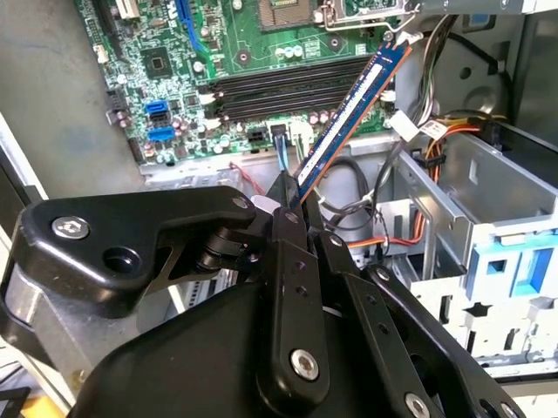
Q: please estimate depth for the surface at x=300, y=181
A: 15.4 centimetres
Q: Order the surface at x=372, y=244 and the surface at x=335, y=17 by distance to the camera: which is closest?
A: the surface at x=335, y=17
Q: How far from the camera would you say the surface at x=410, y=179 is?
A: 30.1 centimetres
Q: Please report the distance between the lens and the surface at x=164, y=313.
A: 34.0 centimetres
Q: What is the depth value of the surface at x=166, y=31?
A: 27.3 centimetres
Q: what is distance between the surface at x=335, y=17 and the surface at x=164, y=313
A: 30.6 centimetres
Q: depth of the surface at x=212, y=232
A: 10.5 centimetres
